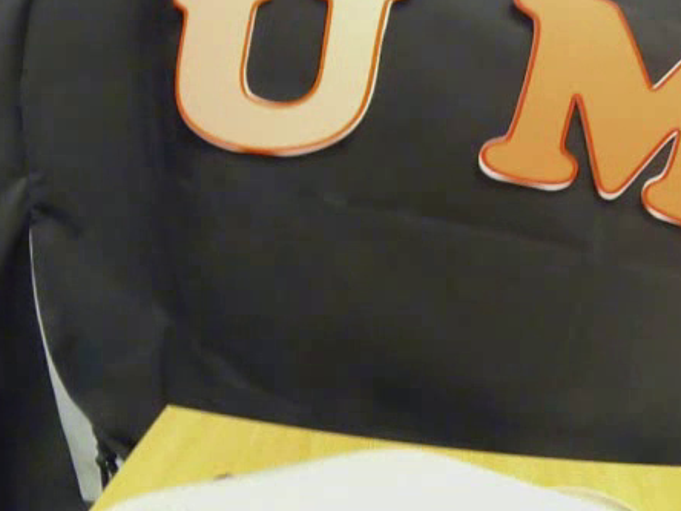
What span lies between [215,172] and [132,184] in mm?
140

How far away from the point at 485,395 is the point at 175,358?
474mm

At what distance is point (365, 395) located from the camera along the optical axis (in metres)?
0.664

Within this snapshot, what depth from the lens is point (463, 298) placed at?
584 millimetres

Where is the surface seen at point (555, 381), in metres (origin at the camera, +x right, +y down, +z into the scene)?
(0.284, 0.181, 0.580)

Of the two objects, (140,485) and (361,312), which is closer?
(140,485)

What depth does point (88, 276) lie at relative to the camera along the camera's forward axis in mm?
713

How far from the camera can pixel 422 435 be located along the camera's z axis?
0.662 metres

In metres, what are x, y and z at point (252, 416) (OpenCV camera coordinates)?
(-0.144, 0.282, 0.725)

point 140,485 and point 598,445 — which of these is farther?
point 598,445

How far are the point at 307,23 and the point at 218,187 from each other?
0.262 metres

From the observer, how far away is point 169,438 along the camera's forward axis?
0.548m

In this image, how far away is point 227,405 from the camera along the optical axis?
28.79 inches

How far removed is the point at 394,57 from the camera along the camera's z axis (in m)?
0.527

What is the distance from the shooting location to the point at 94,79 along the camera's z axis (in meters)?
0.614

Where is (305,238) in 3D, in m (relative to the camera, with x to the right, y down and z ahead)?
(-0.043, -0.025, 0.616)

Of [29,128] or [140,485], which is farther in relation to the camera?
[29,128]

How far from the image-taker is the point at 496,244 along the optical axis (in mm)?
552

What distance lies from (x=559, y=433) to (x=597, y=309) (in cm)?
22.6

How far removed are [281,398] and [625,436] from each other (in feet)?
1.715
